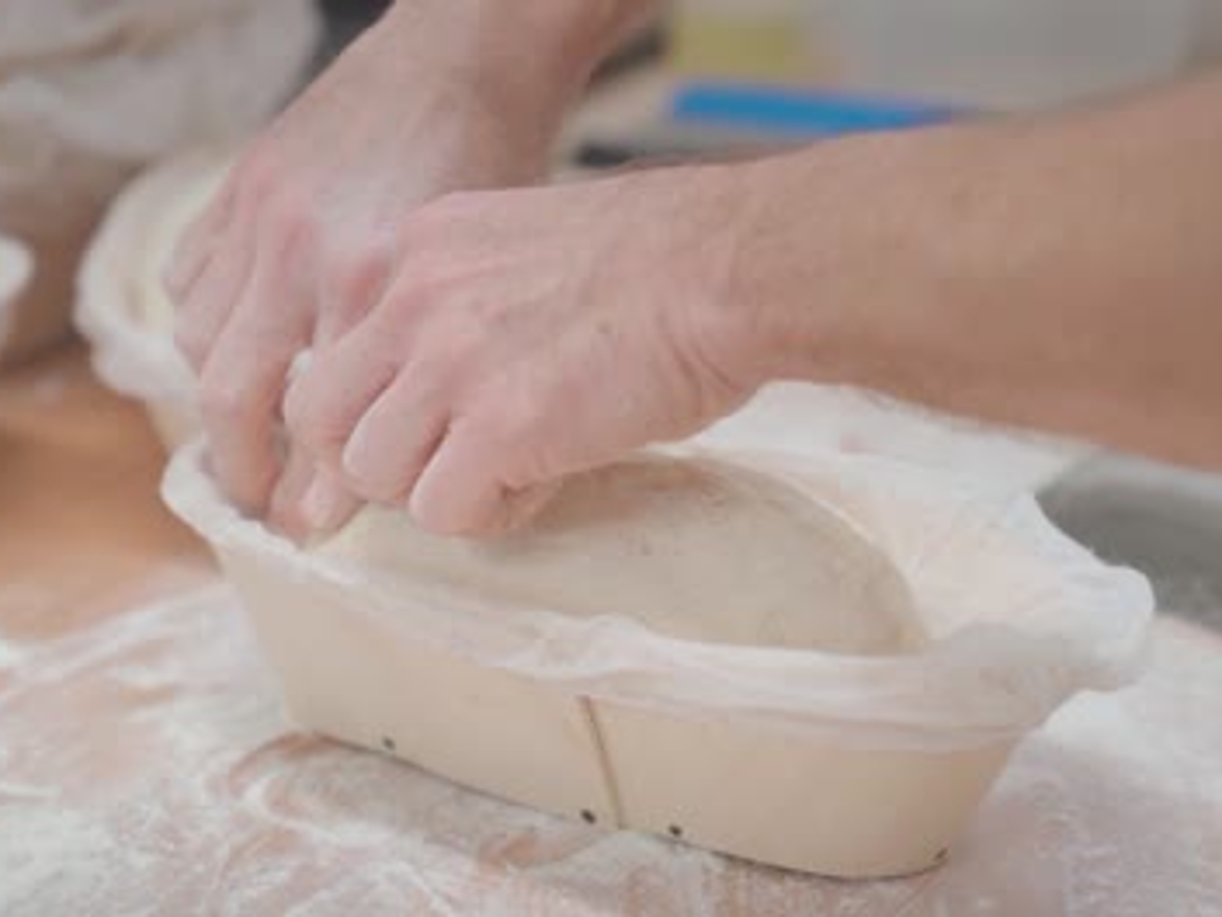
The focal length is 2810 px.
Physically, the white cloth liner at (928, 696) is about 27cm in length.
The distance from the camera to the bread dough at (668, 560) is 79cm.
